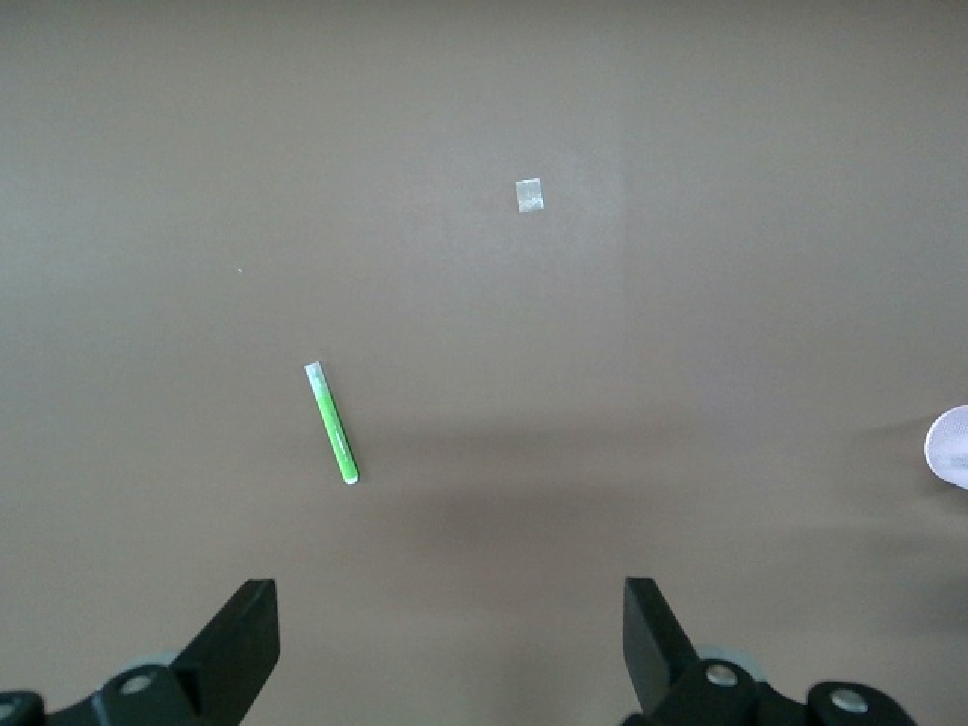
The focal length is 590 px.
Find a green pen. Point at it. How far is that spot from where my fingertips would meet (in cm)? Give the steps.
Where the fingertips would meet: pixel (451, 591), depth ≈ 16.4 cm
Green pen: pixel (313, 371), depth ≈ 59.3 cm
Ahead = object depth - fingertip depth = 59.3 - 16.4 = 42.9 cm
Right of the fingertips ≈ -16.7 cm
Down from the fingertips ≈ -6.0 cm
Total distance = sqrt(ahead^2 + right^2 + down^2) = sqrt(42.9^2 + (-16.7)^2 + (-6.0)^2) = 46.4 cm
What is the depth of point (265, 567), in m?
0.64
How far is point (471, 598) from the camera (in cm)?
63.0
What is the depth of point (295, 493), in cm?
62.2
